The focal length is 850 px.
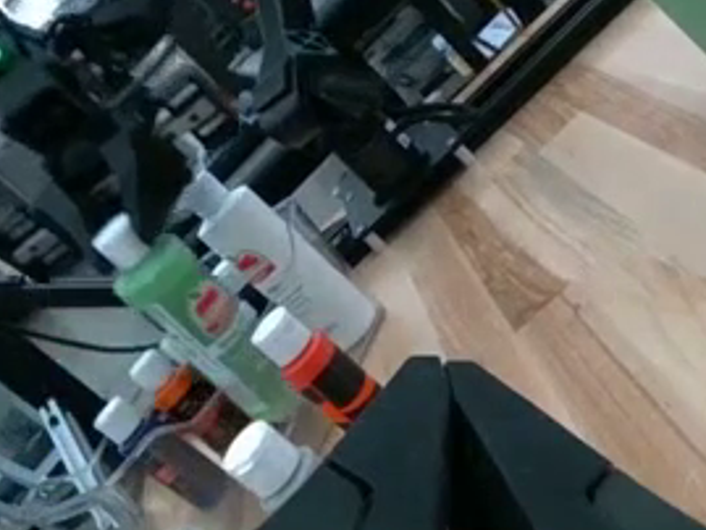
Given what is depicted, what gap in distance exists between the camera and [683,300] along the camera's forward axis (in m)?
0.385

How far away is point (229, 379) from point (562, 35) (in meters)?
0.416

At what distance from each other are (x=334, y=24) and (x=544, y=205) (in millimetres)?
655

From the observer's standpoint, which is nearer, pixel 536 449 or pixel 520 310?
pixel 536 449

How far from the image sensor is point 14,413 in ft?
10.247

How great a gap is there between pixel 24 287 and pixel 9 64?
0.274 metres

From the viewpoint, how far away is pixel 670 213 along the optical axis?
0.440 metres

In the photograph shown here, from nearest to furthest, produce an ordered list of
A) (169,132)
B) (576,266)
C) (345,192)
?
(576,266), (169,132), (345,192)

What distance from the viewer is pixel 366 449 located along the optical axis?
0.078 meters

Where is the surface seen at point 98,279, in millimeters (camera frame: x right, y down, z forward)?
(-229, 13, 776)

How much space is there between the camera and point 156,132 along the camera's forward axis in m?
0.540

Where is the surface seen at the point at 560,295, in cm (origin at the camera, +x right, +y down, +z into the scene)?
(11.4, 1.6, 46.9)

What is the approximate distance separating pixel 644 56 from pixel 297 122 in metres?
0.272

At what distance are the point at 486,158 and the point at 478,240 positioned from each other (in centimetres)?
12.6

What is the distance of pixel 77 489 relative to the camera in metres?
0.747

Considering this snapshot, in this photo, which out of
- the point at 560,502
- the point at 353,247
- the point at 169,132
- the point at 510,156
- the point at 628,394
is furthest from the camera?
the point at 353,247

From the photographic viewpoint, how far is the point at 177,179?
54.4 centimetres

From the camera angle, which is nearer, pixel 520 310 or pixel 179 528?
pixel 520 310

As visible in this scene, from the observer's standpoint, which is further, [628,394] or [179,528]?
[179,528]

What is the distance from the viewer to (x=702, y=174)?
0.445 meters

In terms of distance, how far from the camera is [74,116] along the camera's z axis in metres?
0.536

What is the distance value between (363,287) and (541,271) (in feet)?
0.749

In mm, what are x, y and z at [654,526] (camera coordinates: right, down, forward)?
(23, 20, 64)
